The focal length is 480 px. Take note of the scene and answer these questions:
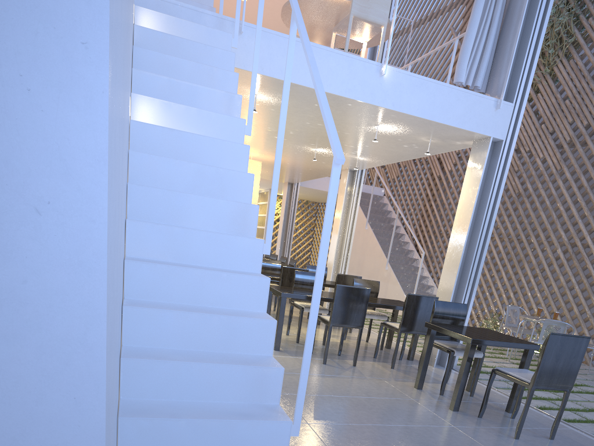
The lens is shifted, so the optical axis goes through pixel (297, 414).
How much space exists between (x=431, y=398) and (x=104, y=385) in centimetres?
190

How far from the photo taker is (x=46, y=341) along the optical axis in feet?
1.49

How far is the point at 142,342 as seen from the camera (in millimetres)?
1119

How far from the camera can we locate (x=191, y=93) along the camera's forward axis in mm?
1623

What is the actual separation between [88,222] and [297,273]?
2.68 m

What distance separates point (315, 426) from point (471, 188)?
1804mm

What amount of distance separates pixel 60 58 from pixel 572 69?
5.03 meters

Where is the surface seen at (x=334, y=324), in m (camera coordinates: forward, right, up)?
(2.46, 0.19, 0.46)

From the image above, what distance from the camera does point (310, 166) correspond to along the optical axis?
14.2 ft

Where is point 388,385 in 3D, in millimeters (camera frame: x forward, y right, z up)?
(2310, 445, 144)

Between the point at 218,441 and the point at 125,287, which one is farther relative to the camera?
the point at 125,287

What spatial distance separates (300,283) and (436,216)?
3171mm

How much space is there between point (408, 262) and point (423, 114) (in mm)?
3368

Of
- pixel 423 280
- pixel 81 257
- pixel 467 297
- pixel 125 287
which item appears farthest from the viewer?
pixel 423 280

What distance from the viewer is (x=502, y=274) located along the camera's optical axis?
15.0 ft

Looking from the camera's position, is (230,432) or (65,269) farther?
(230,432)

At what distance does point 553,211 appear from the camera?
13.5 ft

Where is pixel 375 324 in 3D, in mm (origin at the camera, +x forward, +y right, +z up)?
(4228, 691, 803)

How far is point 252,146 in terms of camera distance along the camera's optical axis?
3745 millimetres

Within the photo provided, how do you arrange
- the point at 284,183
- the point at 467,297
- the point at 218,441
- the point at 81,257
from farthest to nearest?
the point at 284,183
the point at 467,297
the point at 218,441
the point at 81,257

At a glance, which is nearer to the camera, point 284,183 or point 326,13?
point 326,13

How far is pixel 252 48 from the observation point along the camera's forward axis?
6.57 feet

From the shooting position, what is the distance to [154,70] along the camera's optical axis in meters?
1.66
